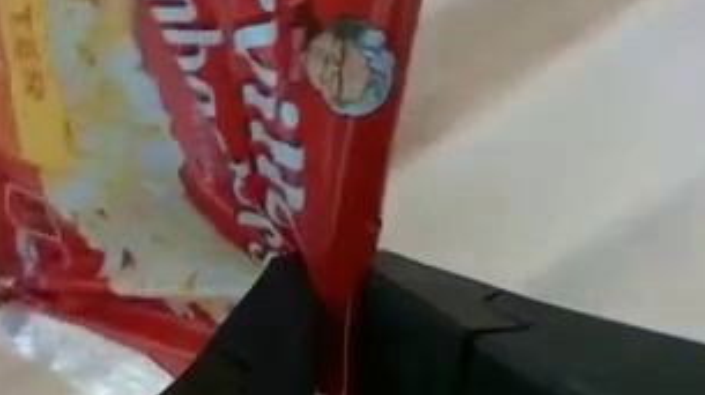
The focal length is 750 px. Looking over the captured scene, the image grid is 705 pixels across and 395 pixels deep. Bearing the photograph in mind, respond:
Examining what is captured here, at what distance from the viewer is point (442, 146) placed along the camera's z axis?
20.0 cm

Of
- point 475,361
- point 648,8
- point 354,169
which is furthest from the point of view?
point 648,8

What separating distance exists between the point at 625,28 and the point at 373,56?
0.455ft

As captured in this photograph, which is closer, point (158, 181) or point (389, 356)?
point (389, 356)

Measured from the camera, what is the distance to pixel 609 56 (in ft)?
0.682

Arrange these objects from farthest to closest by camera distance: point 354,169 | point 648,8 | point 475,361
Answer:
1. point 648,8
2. point 354,169
3. point 475,361

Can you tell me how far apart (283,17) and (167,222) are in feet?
0.126

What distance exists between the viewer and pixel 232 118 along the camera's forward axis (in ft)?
0.330

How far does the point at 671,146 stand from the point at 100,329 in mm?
158

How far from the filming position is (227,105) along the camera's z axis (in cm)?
10.0

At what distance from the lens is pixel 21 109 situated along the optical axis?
10.8 centimetres

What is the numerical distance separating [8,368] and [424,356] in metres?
0.144

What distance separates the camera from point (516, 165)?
0.203m

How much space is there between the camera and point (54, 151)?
0.362 ft

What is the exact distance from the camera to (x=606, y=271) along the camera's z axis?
206 mm

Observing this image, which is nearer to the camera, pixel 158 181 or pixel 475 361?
pixel 475 361

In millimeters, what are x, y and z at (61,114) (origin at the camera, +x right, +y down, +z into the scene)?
(-44, -12, 108)

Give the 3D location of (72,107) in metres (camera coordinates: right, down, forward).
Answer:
(-0.042, -0.013, 0.107)

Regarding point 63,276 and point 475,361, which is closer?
point 475,361

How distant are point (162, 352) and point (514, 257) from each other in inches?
4.29

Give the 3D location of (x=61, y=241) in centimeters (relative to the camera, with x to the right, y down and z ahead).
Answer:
(-4.7, 0.7, 11.7)

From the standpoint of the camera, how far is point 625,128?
20.8 cm
